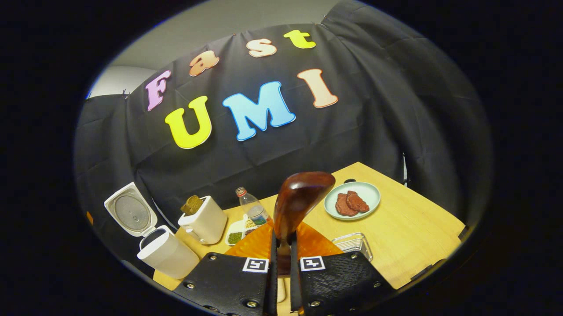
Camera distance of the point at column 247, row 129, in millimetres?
716
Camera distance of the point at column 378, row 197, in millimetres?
353
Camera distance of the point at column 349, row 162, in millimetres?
779
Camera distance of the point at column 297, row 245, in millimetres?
88
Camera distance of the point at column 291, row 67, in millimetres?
653
